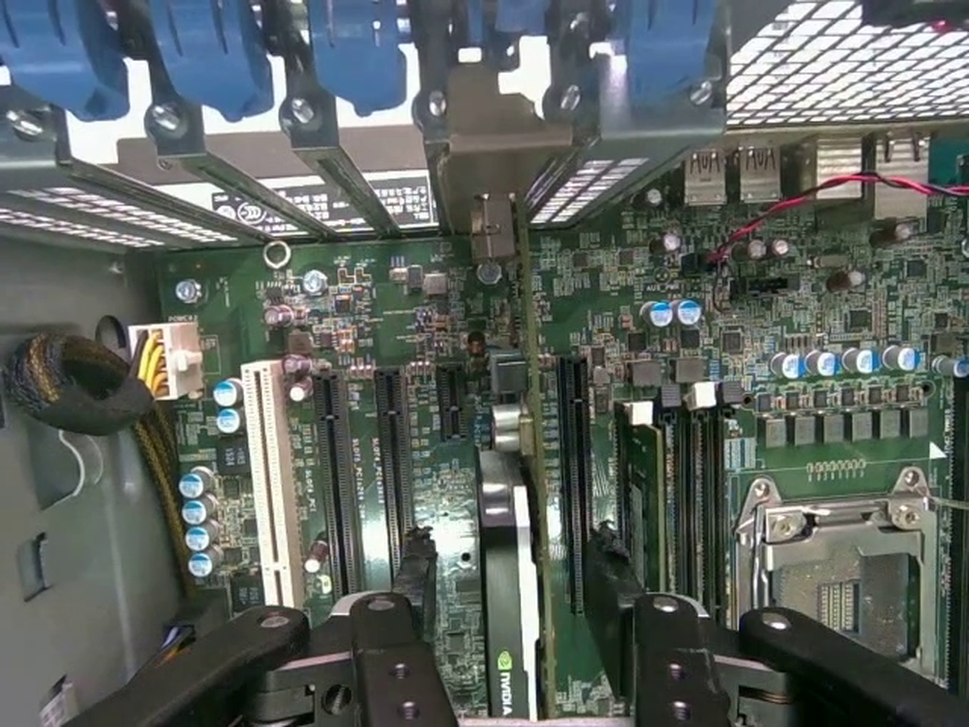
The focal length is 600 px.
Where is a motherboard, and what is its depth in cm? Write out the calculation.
Pixel: (745, 409)
Opposite edges: (209, 491), (953, 420)
Size in the image = √((953 − 209)² + (491 − 420)²) = 747 px
True size ≈ 26.5 cm
Depth = focal length × true size / size in the image = 600 × 26.5 / 747 = 21.3 cm
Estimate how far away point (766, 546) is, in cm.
21.1
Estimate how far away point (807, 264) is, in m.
0.21
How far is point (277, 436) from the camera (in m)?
0.19
